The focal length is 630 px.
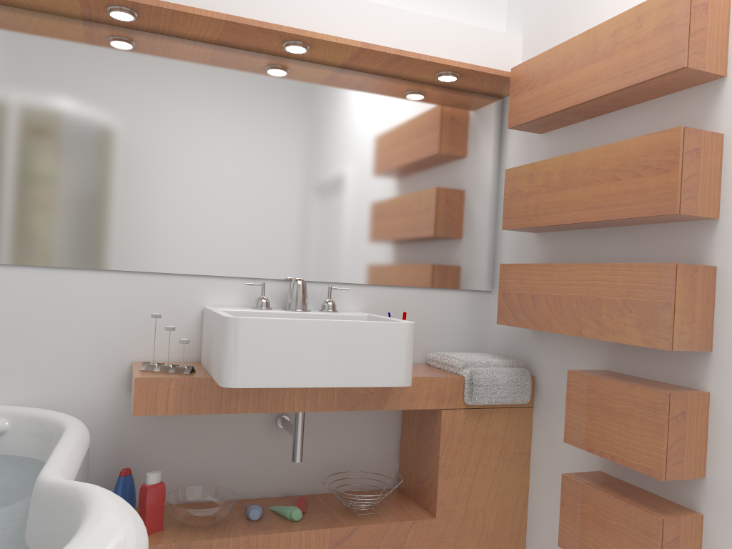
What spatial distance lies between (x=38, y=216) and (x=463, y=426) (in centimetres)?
173

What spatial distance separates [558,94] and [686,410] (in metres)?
1.16

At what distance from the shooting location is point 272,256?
2523mm

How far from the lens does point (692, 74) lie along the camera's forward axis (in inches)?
71.8

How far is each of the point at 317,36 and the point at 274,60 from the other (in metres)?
0.28

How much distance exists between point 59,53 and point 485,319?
201 centimetres

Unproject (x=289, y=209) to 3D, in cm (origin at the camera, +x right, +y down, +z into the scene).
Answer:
(-31, -26, 254)

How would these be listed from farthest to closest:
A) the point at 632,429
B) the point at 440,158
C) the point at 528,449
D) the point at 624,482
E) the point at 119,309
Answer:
1. the point at 440,158
2. the point at 528,449
3. the point at 119,309
4. the point at 624,482
5. the point at 632,429

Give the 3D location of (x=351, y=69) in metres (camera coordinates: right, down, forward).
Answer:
(-0.06, -0.85, 2.63)

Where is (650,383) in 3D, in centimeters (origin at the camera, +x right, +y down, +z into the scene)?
(86, 33, 193)

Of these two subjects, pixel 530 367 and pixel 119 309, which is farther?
pixel 530 367

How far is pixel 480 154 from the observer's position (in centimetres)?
286

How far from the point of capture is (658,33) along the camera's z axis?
6.09 feet

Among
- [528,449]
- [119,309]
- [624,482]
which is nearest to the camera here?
[624,482]

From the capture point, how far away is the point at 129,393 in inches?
92.3

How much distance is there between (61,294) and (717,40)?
2.26 m

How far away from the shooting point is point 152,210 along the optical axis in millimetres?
2355

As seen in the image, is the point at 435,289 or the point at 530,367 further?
the point at 435,289

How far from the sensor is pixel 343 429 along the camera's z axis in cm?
265

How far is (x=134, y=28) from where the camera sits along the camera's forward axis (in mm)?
2316

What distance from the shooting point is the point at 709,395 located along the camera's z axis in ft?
5.95

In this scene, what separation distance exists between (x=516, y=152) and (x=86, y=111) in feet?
5.70

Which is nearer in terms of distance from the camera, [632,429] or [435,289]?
[632,429]
